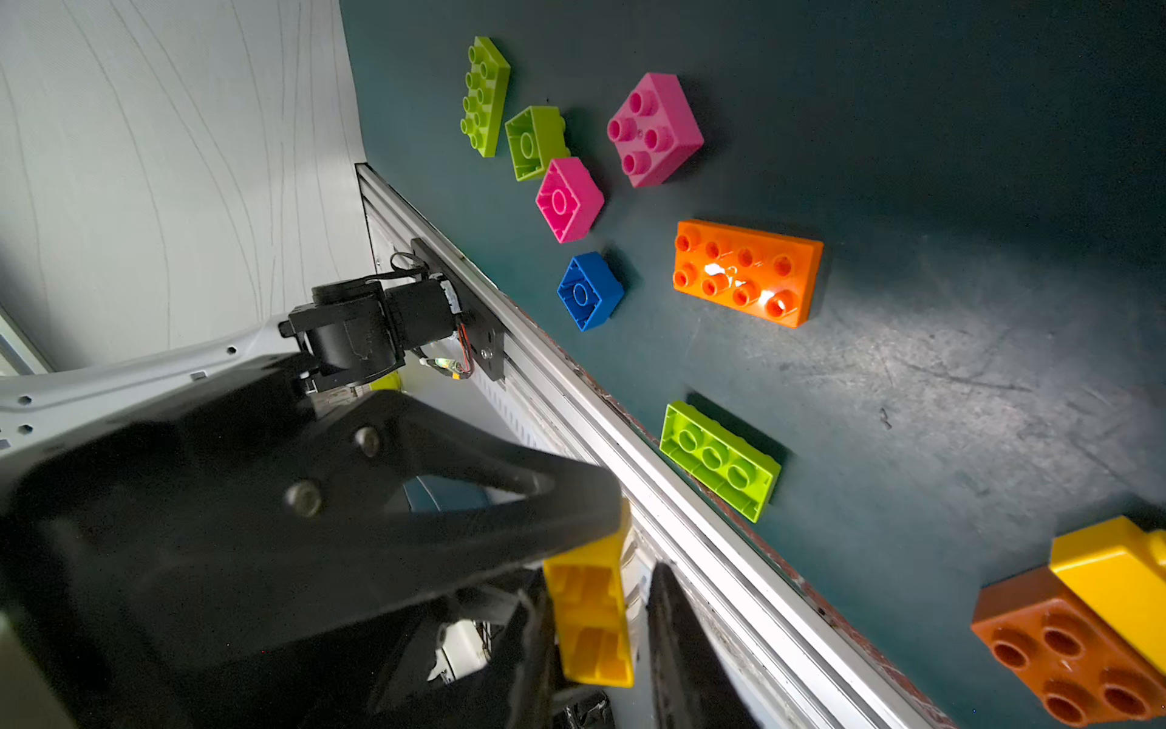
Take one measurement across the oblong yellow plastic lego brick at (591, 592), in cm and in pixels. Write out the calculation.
Actual size ≈ 1.6 cm
Opposite edges: (549, 594), (623, 592)
Size in the image = √((623 - 549)² + (594 - 592)²) = 74 px
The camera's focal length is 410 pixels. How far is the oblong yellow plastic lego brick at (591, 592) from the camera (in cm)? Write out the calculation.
Depth = focal length · actual size / size in the image = 410 · 1.6 / 74 = 8.9 cm
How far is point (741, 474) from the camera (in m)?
0.21
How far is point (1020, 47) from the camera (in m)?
0.11
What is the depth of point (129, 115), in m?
0.44
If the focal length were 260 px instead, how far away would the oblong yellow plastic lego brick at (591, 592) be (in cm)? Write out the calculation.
Depth = focal length · actual size / size in the image = 260 · 1.6 / 74 = 5.6 cm
